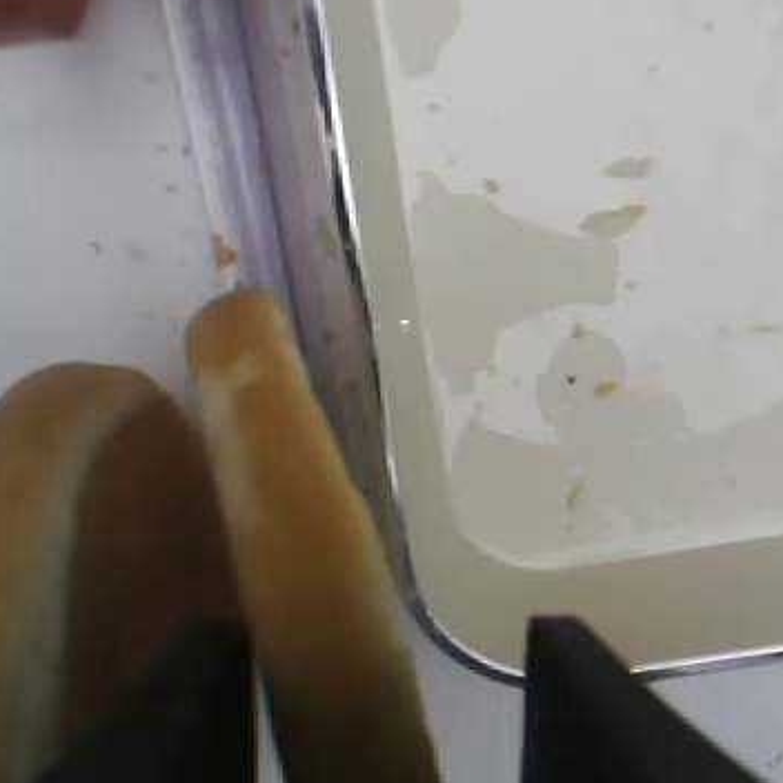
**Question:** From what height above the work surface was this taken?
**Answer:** 0.185 m

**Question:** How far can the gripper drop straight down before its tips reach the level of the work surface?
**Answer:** 0.082 m

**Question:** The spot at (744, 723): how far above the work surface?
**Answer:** 0.000 m

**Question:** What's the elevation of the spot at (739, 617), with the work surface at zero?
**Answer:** 0.020 m

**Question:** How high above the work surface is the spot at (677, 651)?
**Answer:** 0.025 m

